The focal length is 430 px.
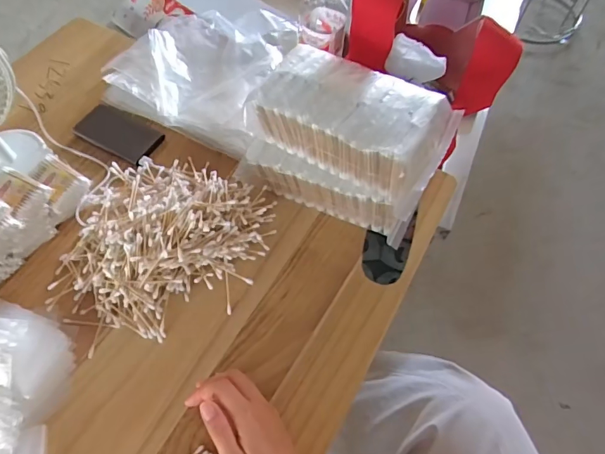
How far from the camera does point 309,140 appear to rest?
513 mm

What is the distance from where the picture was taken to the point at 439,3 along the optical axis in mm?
786

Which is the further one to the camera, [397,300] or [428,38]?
[428,38]

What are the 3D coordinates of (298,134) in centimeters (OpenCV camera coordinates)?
(-0.6, -11.2, 51.9)

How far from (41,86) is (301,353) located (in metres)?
0.623

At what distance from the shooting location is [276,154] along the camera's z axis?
1.814 ft

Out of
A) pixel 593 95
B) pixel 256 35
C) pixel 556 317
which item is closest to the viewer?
pixel 256 35

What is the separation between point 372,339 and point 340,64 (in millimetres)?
335

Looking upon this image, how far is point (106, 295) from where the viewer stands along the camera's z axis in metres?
0.496

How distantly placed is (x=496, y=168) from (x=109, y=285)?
4.477 ft

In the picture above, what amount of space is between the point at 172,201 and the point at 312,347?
0.239m

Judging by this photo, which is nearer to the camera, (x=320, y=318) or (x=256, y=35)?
(x=320, y=318)

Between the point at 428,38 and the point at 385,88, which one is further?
the point at 428,38

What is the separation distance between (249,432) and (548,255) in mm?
1221

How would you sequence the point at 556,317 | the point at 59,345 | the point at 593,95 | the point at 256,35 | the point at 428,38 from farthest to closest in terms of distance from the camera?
the point at 593,95 → the point at 556,317 → the point at 256,35 → the point at 428,38 → the point at 59,345

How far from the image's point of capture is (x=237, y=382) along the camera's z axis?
427 mm

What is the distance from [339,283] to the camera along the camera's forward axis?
543mm

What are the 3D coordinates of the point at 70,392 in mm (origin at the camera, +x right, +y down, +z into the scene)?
(-252, 179, 452)

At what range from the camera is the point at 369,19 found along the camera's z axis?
0.573 metres

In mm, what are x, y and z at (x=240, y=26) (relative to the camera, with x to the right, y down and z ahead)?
(-109, -351, 744)

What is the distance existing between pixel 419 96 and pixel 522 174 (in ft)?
3.657

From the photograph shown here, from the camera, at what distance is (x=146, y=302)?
1.614 feet

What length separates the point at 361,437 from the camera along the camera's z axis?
52.0 cm
